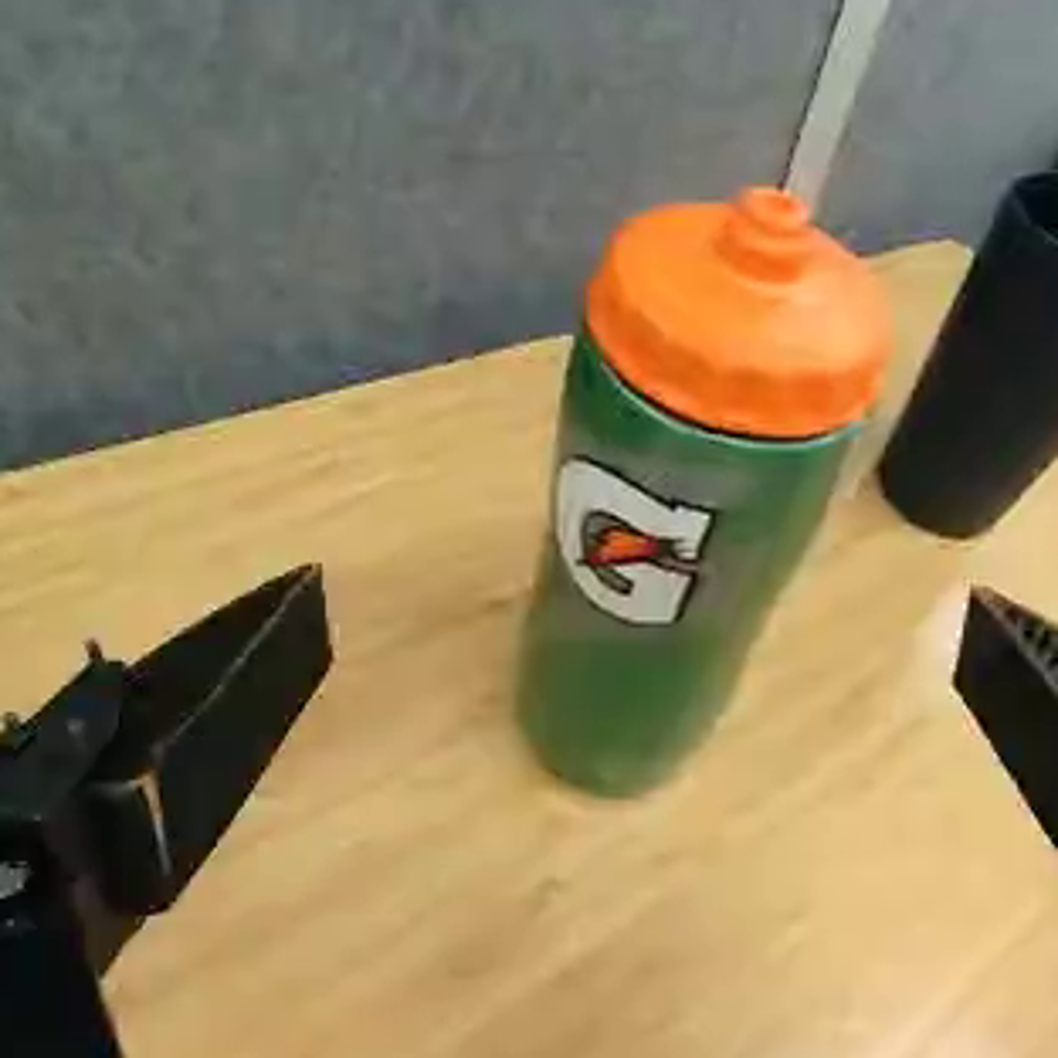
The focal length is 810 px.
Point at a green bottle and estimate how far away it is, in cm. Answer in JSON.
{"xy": [734, 344], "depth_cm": 16.2}
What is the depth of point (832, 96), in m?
0.53
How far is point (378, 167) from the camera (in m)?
0.38
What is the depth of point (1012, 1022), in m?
0.27
